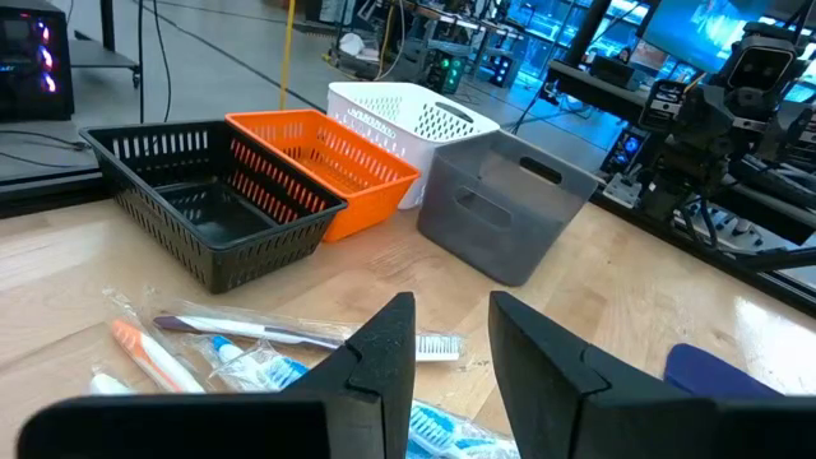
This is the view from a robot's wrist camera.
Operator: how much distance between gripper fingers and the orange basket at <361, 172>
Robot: 33.3 centimeters
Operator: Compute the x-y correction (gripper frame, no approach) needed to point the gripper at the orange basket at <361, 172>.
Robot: left by 6.3 centimeters / down by 3.1 centimeters
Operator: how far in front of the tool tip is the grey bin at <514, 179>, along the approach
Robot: 42.1 centimeters
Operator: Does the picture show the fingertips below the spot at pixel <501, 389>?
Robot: no
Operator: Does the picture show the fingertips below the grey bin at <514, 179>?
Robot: yes
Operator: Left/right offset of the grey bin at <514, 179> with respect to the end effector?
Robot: right by 11.9 centimeters
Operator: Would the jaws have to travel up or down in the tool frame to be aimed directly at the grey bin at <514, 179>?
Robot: down
